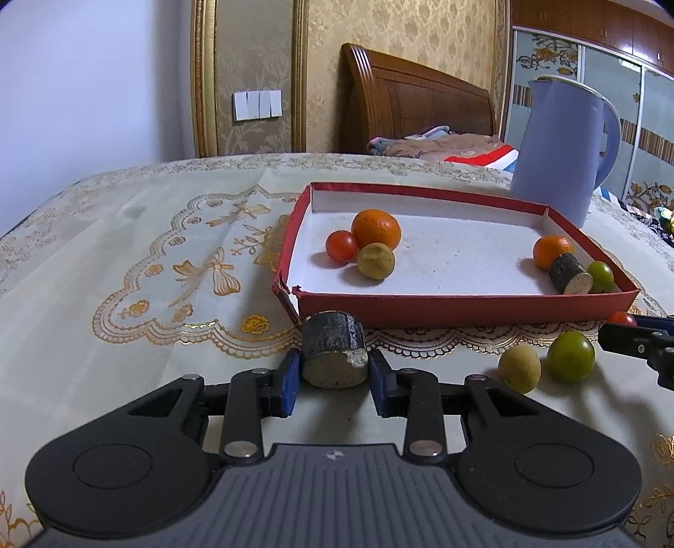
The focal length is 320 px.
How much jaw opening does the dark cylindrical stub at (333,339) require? About 0.030 metres.
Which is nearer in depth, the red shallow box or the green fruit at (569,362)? The green fruit.
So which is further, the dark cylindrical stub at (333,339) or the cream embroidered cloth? The cream embroidered cloth.
